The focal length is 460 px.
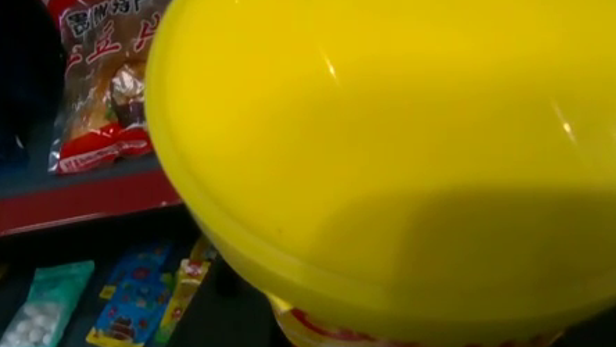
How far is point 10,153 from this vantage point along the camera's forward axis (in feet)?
2.022

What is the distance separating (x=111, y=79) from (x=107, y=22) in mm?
81

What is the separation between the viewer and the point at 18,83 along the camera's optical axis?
0.693 meters

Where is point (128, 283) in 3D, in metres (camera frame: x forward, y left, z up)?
(0.938, 0.350, -0.221)

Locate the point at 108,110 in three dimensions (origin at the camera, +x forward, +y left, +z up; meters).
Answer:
(0.513, 0.210, 0.067)

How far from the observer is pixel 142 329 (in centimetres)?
87.0

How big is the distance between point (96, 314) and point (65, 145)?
22.99 inches

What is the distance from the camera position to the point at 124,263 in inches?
38.35

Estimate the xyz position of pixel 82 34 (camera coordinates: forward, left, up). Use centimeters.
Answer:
(56.1, 26.0, 16.3)

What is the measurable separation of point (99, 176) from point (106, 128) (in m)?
0.055

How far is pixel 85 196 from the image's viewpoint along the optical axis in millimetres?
527

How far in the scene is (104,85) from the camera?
521mm

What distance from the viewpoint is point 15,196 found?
0.554 metres

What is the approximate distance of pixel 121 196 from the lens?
1.689ft

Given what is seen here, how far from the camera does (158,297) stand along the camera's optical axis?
2.963ft
